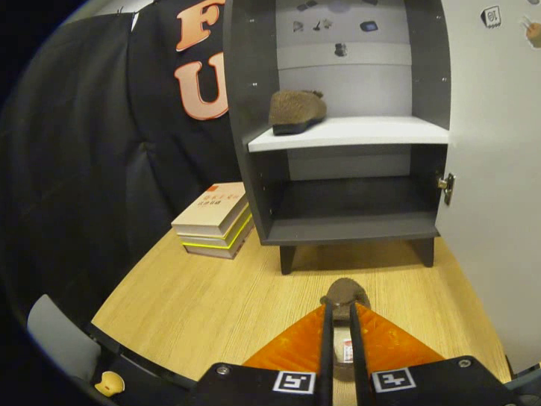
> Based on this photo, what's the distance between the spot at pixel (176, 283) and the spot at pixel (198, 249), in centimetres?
12.0 cm.
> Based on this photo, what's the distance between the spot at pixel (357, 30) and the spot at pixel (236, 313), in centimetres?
77.3 cm.
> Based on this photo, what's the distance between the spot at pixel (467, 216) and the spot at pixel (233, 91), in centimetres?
39.2 cm.
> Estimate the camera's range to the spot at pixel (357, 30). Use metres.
0.433 m.
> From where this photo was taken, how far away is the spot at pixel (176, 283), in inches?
20.7 in.
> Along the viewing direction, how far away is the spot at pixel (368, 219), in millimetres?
427 mm.
